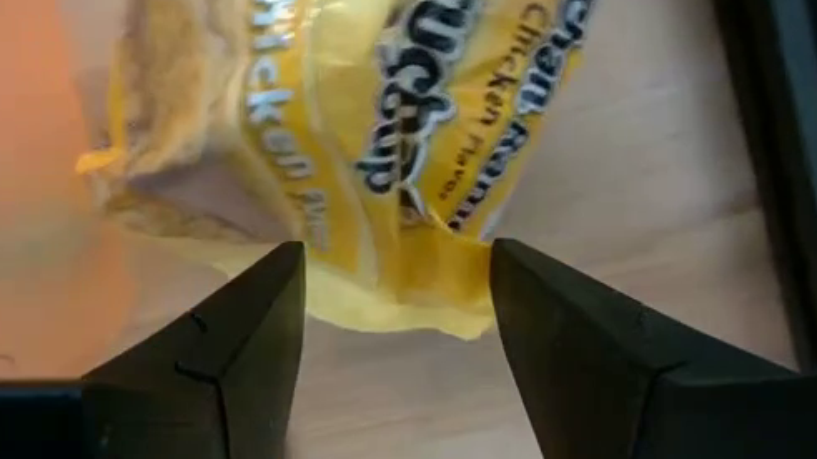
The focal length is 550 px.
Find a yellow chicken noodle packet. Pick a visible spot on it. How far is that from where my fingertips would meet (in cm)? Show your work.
Where the fingertips would meet: pixel (410, 270), depth ≈ 10.9 cm
Yellow chicken noodle packet: pixel (351, 40), depth ≈ 8.9 cm
Forward = object depth − fingertip depth = 8.9 − 10.9 = -2.0 cm
Right of the fingertips ≈ -1.2 cm
Down from the fingertips ≈ -4.1 cm
Distance = √(forward² + right² + down²) = √((-2.0)² + (-1.2)² + (-4.1)²) = 4.7 cm
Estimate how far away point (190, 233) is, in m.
0.123
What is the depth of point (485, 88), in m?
0.098
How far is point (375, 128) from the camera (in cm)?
9.6
